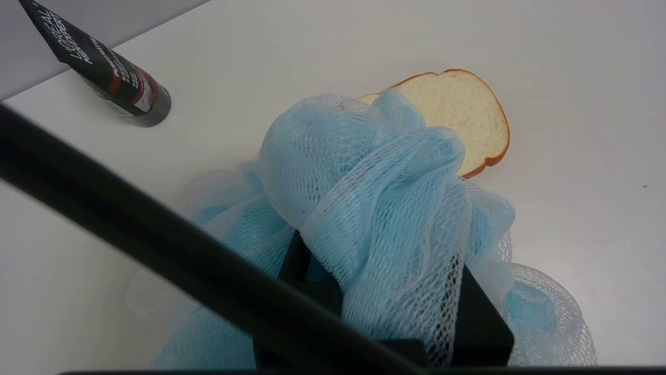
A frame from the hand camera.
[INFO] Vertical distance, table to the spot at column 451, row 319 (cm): 22.4
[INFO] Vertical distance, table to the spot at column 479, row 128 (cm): 2.0
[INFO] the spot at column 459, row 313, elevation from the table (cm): 22.4
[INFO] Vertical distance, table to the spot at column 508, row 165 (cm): 0.0
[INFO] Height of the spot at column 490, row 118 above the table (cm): 2.0
